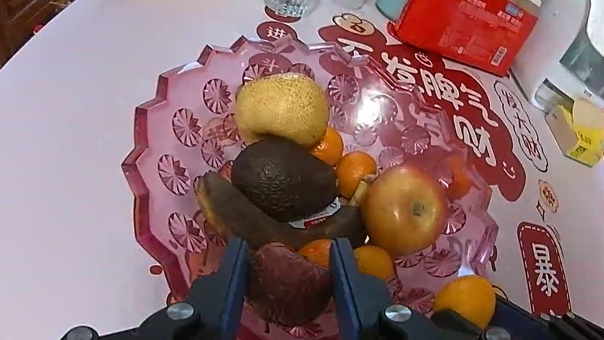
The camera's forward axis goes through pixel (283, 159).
Q1. How many inches is the dark avocado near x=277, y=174 from the camera along each axis? The axes are x right, y down, z forward; give signed x, y, z.
A1. (-0.1, 0.3, 8.9)

Q2. Relative to the camera, where is the red apple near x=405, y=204? Axes are x right, y down, z forward; units are inches.
A2. (3.2, 1.0, 8.5)

